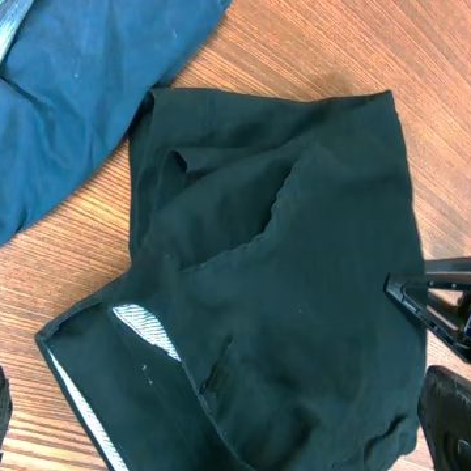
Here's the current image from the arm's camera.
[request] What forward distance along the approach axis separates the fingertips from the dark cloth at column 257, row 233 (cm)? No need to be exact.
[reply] 18 centimetres in the pointing direction.
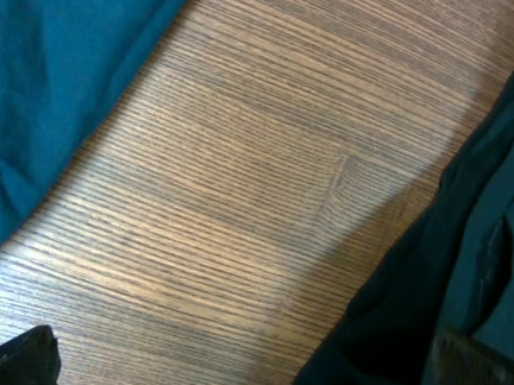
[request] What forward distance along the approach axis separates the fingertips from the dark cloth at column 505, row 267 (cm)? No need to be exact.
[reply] 9 centimetres in the pointing direction.
